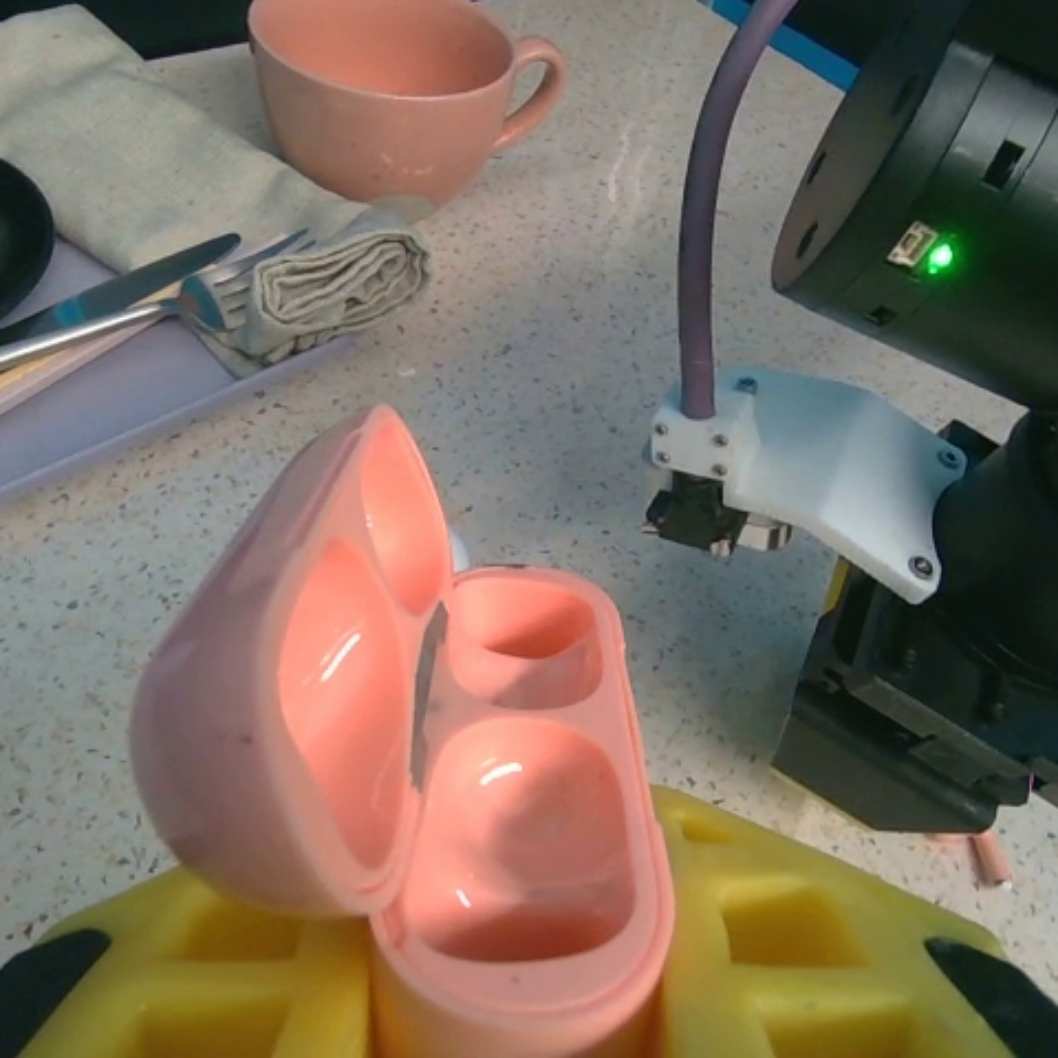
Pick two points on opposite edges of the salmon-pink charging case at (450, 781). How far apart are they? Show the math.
True span ≈ 4.3 cm
Edge pixels: (220, 560), (657, 981)
Apparent span = √((657 − 220)² + (981 − 560)²) = 607 px
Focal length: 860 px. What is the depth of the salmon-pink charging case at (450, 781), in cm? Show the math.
Depth = focal length × true span ÷ apparent span = 860 × 4.3 ÷ 607 = 6.1 cm
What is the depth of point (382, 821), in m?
0.063
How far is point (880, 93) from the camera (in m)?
0.140
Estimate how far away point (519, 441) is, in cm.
34.7
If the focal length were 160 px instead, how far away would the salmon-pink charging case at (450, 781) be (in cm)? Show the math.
Depth = focal length × true span ÷ apparent span = 160 × 4.3 ÷ 607 = 1.1 cm
